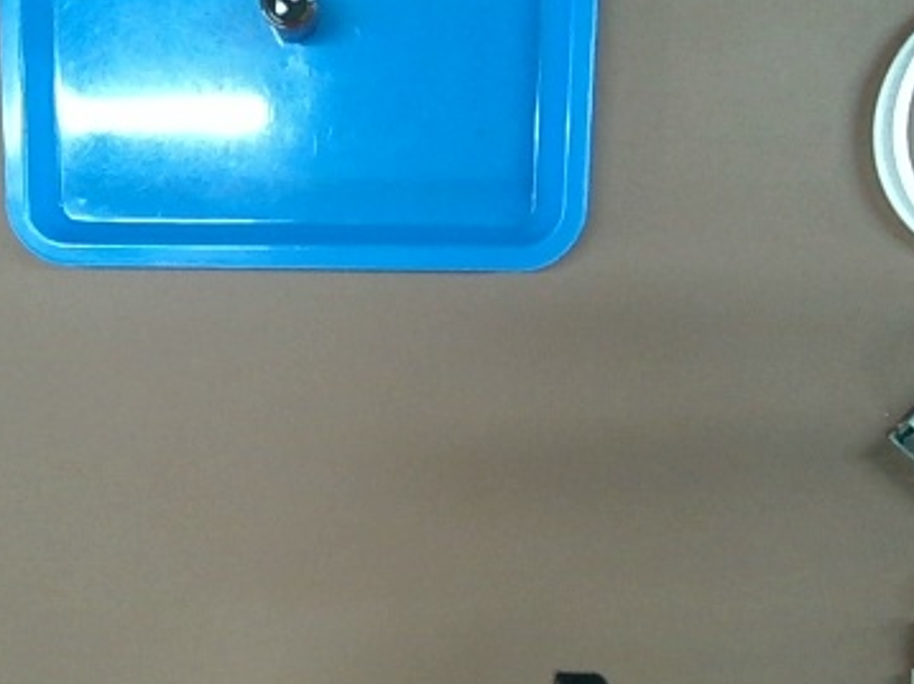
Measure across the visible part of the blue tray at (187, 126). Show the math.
True size ≈ 33.3 cm
Edge pixels: (1, 22), (593, 22)
Size in the image = 593 - 1 = 592 px
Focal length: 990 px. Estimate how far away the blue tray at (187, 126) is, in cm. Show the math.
Depth = focal length * true size / size in the image = 990 * 33.3 / 592 = 55.7 cm
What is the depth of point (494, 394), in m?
0.605
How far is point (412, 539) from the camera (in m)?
0.621
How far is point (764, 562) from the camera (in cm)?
61.7
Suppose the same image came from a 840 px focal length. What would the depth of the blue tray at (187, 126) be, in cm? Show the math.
Depth = focal length * true size / size in the image = 840 * 33.3 / 592 = 47.2 cm
